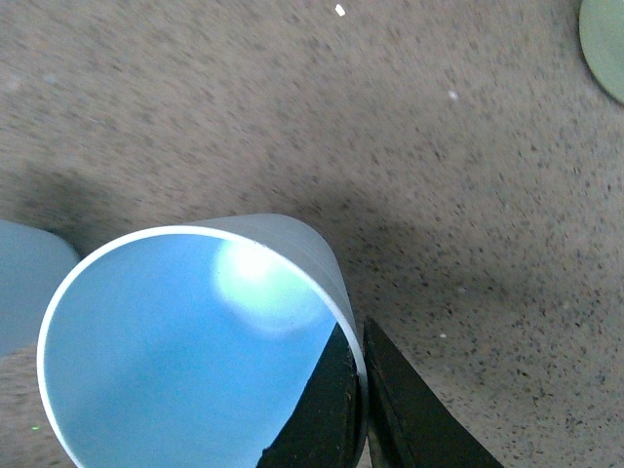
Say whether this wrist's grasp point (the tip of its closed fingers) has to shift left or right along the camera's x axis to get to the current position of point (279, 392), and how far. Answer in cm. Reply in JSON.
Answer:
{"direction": "left", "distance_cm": 2.0}

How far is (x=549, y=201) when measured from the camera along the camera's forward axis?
0.624 feet

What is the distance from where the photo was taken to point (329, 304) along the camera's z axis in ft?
0.253

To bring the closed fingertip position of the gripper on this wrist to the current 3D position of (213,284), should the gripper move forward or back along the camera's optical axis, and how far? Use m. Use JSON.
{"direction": "forward", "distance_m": 0.068}

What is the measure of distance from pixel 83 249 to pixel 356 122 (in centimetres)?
15.7

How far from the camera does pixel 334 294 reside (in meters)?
0.086

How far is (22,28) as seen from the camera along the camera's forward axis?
0.212 meters

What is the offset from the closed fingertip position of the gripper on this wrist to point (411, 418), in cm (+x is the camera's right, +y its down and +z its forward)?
(0.9, 0.8, -3.5)

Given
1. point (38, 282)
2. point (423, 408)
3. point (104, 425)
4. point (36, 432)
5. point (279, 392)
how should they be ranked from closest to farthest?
point (423, 408), point (104, 425), point (279, 392), point (38, 282), point (36, 432)

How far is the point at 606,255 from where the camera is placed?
18.8 cm

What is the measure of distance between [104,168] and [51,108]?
0.150ft

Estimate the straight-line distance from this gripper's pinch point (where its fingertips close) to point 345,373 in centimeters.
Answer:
2.5

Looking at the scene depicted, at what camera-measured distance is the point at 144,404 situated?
112 mm

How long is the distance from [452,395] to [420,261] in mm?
67

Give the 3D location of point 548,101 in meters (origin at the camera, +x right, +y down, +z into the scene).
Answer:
(0.118, -0.069, 0.193)

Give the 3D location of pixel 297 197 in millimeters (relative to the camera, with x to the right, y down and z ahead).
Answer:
(-8, -21, 198)

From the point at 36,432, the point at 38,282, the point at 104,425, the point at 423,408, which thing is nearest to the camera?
the point at 423,408

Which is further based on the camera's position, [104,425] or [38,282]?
[38,282]

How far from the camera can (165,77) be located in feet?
0.673

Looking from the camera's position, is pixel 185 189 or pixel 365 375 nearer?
pixel 365 375

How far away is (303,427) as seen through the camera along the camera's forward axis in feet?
0.207

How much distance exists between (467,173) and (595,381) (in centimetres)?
11.8

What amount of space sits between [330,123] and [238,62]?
0.059m

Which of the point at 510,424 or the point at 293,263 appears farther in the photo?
the point at 510,424

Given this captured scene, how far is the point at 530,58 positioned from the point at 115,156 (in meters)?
0.220

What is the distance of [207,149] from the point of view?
0.662 feet

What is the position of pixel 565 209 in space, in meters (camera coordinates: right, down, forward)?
(0.125, -0.015, 0.190)
